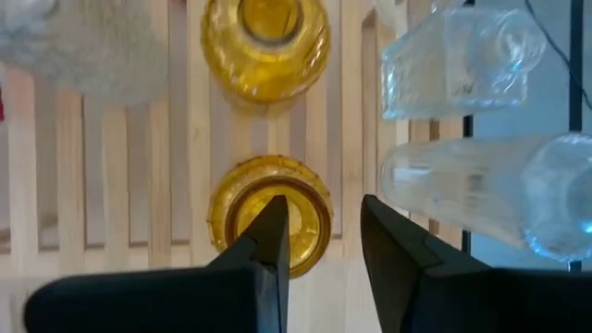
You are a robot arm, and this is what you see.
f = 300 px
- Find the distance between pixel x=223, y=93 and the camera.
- 21.2 cm
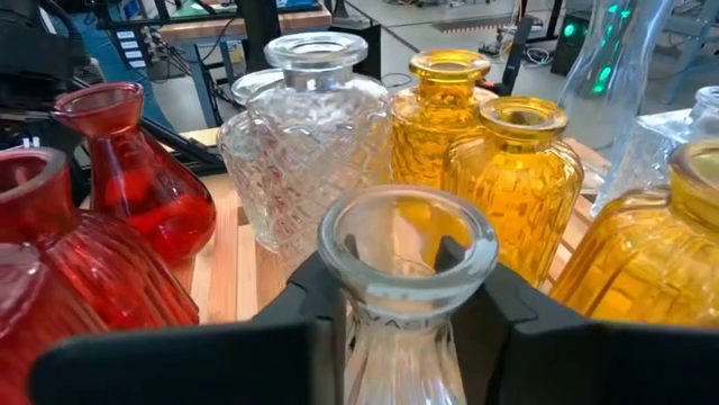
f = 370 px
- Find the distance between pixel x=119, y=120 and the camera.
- 19.9 cm
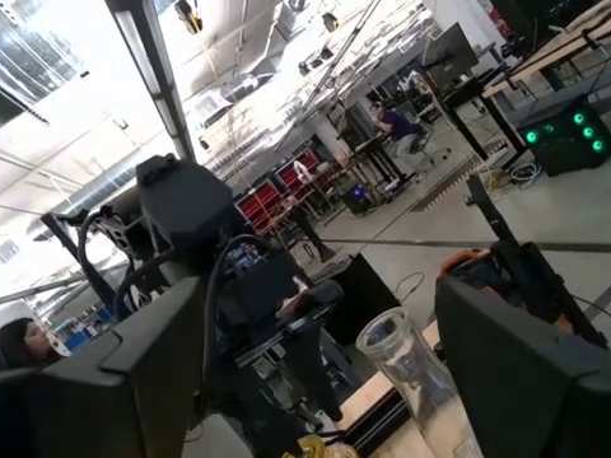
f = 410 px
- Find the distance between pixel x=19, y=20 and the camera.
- 193.3 cm
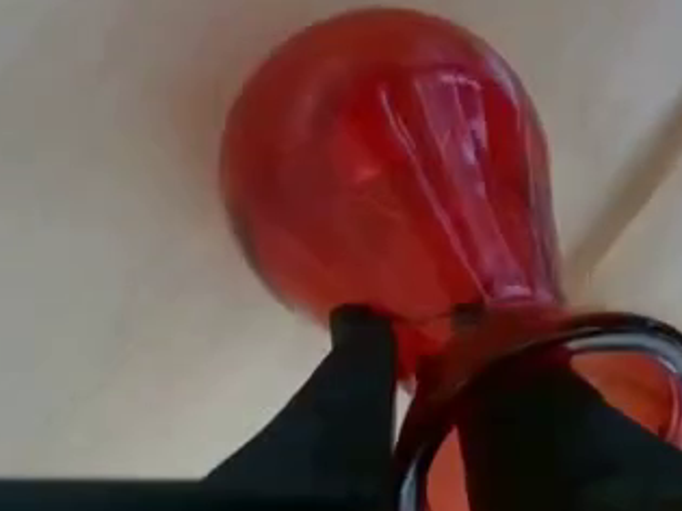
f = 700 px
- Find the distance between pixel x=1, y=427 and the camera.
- 15.2 cm
